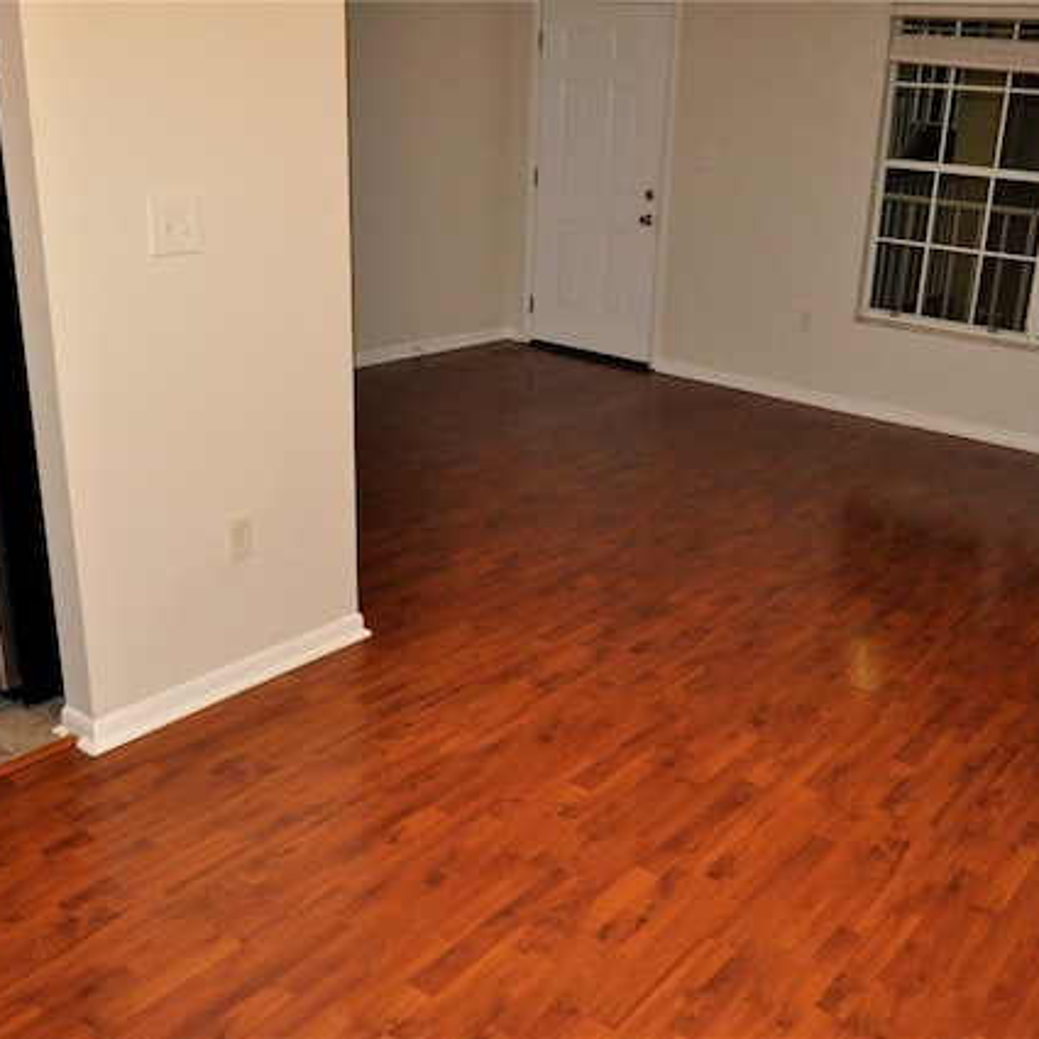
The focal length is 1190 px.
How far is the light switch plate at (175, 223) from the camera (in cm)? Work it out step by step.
Endpoints: (175, 197), (175, 255)
Physical size ≈ 13.2 cm
Apparent size = 255 − 197 = 58 px
Distance from the camera = focal length × physical size ÷ apparent size = 1190 × 13.2 ÷ 58 = 270.8 cm
